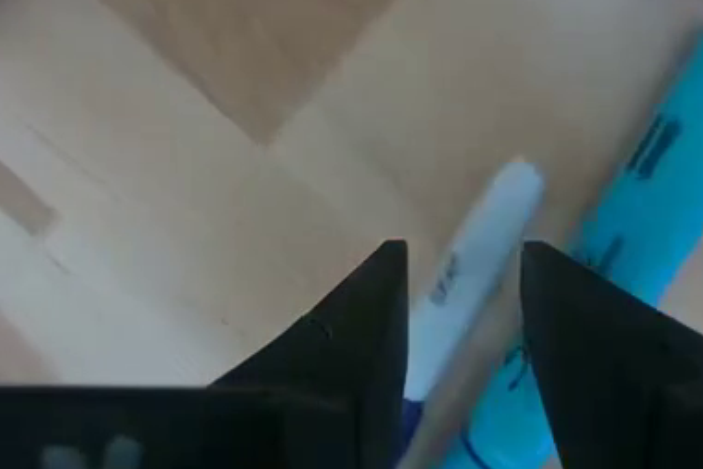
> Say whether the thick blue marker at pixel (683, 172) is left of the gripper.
nope
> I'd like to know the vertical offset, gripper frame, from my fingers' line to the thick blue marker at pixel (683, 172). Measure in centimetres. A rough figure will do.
up: 2 cm
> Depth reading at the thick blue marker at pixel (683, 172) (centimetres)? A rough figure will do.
approximately 10 cm
